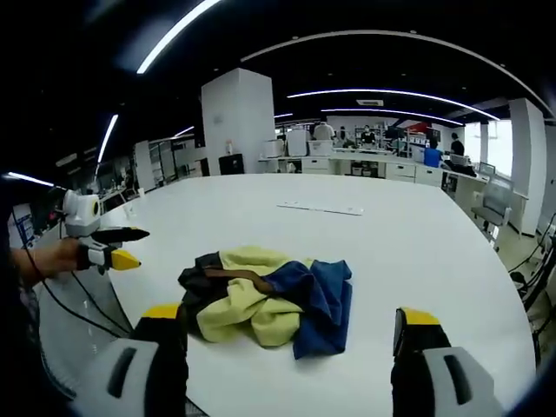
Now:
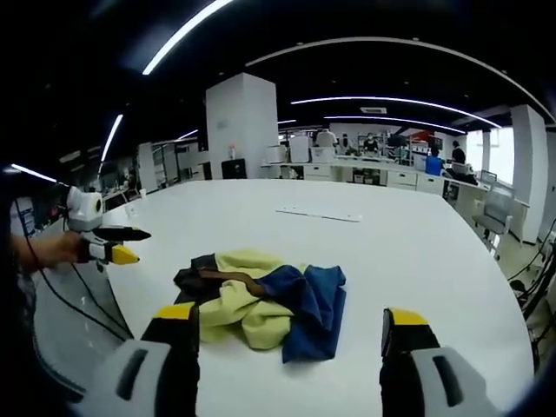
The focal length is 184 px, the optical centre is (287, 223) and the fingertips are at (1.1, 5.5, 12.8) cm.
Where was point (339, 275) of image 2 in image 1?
[344, 270]
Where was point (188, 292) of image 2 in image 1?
[194, 292]
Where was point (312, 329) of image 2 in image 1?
[321, 324]
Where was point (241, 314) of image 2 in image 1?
[250, 313]
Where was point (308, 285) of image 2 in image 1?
[316, 281]
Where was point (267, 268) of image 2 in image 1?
[273, 264]
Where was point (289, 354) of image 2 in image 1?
[301, 350]
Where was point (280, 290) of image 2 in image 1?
[287, 287]
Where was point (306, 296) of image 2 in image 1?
[314, 292]
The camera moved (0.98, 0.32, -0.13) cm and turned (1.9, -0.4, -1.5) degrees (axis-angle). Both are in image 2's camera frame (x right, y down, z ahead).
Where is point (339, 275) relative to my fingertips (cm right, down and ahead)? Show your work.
In image 1: (344, 270)
Lens distortion: small
Corrected for the turn = (344, 270) rotated by (-1.9, 0.4, 1.5) degrees = (345, 278)
Disparity in x = 345 - 339 = 6 px, too small to triangulate
Estimated depth ≈ 28.2 cm
Right of the camera ≈ 8.4 cm
Down from the camera ≈ 8.6 cm
Offset = (right, down, depth) - fingertips = (8.4, 8.6, 28.2) - (1.1, 5.5, 12.8) = (7.3, 3.1, 15.4) cm
Between the fingers? no
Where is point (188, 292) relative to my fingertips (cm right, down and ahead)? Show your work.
In image 1: (194, 292)
Lens distortion: too large to triangulate
Estimated depth ≈ 27.2 cm
Right of the camera ≈ -17.3 cm
Down from the camera ≈ 12.1 cm
Offset = (right, down, depth) - fingertips = (-17.3, 12.1, 27.2) - (1.1, 5.5, 12.8) = (-18.4, 6.6, 14.4) cm
Between the fingers? no
